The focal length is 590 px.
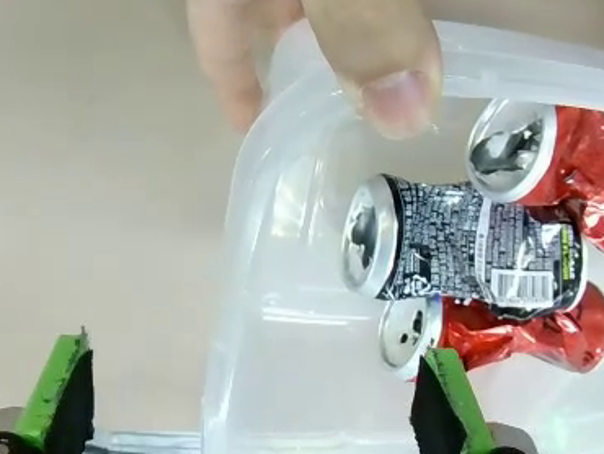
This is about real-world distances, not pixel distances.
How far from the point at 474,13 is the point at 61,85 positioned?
25.8 cm

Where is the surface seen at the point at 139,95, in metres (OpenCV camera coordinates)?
(-0.099, -0.081, 0.348)

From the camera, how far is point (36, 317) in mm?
410

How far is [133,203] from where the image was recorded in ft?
1.26

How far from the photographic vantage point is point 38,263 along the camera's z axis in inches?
15.23

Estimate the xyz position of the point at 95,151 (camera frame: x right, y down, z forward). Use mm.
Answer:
(-131, -49, 358)

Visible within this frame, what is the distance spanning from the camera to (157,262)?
1.353 feet

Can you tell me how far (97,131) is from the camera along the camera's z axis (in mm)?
352

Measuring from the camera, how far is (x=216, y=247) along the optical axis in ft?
1.37

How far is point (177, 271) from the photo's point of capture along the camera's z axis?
421 millimetres

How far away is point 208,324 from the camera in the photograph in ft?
1.49

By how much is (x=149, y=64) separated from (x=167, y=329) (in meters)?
0.21

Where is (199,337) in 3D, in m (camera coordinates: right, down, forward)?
(-0.079, 0.088, 0.459)

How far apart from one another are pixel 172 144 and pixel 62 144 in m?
0.07

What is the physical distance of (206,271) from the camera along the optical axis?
428 millimetres

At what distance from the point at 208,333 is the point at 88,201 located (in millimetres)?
148

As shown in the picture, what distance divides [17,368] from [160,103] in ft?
0.82
